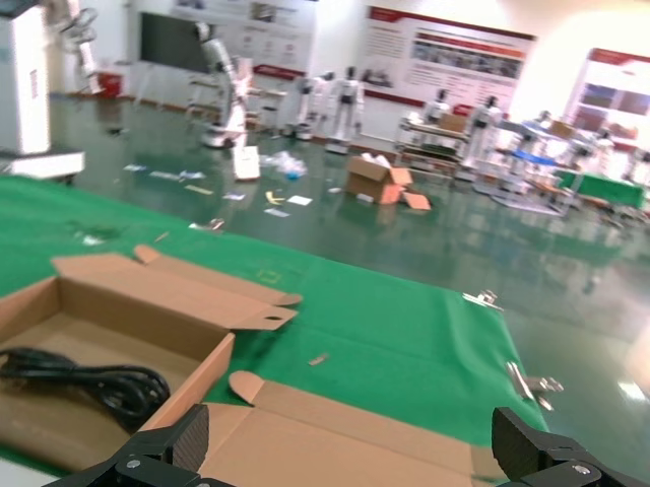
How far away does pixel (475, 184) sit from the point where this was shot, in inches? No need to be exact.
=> 229 in
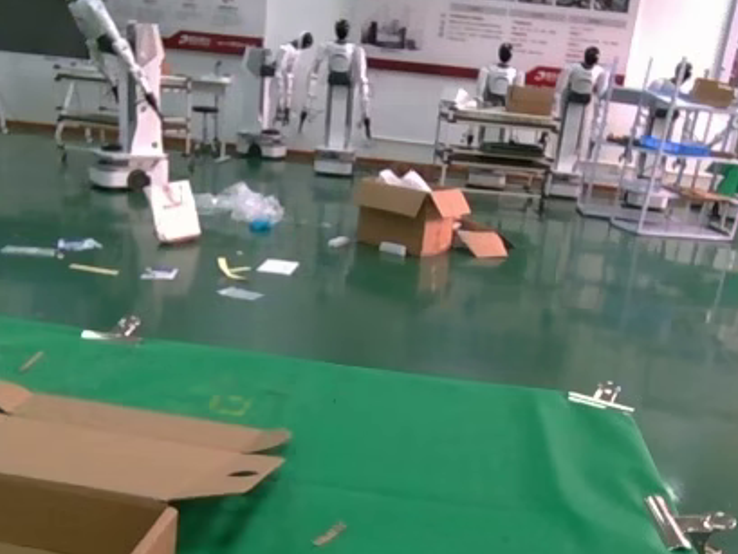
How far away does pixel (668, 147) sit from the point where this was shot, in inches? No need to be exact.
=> 226 in
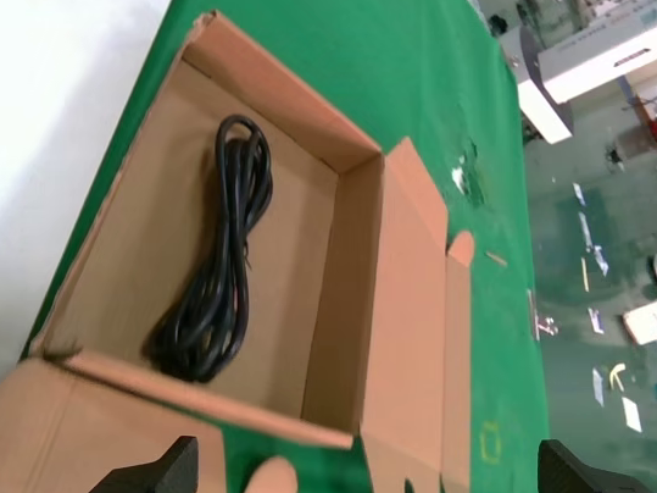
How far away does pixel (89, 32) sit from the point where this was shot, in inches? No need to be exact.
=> 12 in
